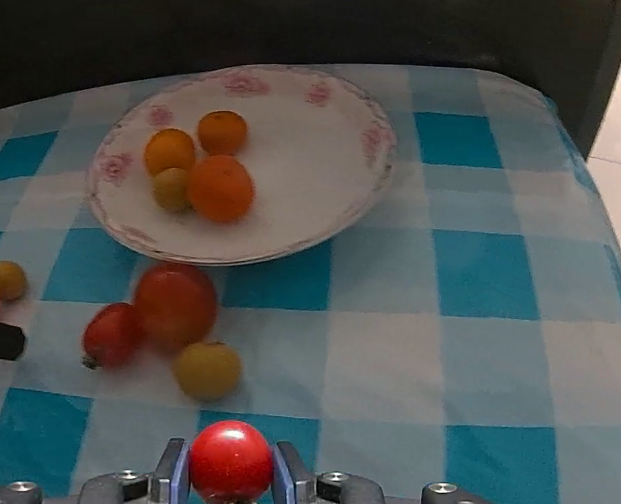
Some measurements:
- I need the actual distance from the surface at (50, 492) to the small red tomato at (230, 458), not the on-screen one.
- 13.0 centimeters.
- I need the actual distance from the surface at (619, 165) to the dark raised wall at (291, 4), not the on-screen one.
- 73.5 centimeters.
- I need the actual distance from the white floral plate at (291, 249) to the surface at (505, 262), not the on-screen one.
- 12.3 centimeters.
